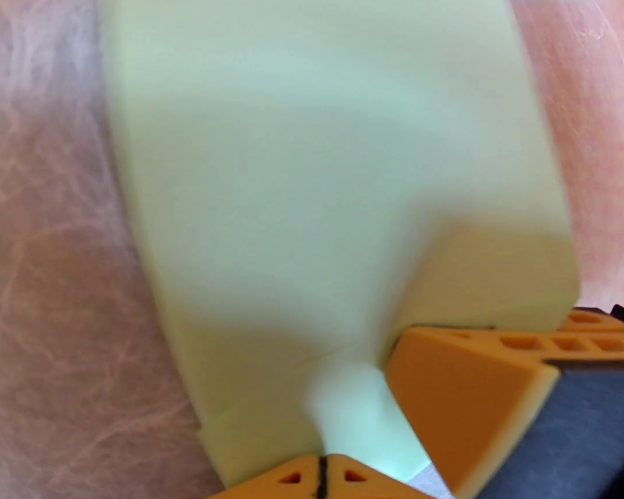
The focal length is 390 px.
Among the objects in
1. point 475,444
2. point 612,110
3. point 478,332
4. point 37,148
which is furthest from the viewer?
point 612,110

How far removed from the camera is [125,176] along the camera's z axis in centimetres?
5.5

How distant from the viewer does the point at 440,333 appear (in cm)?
9.1

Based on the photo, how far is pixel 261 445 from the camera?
0.271 ft

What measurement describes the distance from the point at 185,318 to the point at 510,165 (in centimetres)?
11.6

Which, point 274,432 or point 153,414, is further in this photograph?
point 274,432

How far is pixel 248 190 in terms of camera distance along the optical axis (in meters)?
0.073

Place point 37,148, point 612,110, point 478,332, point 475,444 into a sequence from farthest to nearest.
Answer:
point 612,110, point 478,332, point 475,444, point 37,148

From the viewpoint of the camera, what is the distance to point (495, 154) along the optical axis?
11.8 cm

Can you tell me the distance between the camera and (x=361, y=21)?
0.259 feet

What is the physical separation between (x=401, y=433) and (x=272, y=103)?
0.098 metres

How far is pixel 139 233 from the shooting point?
5.8 centimetres

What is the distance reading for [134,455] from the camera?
0.063 m

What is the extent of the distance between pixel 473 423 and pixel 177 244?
0.067m

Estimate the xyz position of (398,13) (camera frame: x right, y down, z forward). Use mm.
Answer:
(22, -62, 85)

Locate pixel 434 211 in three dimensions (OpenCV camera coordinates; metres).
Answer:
(0.034, -0.011, 0.103)

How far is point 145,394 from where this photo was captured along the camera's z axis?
2.48 inches

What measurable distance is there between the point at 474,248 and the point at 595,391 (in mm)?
65

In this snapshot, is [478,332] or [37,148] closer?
[37,148]

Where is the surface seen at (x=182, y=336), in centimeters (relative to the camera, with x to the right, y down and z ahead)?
(-2.3, 1.5, 6.6)

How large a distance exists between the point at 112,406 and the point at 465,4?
140 millimetres

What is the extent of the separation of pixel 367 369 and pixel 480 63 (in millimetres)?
101
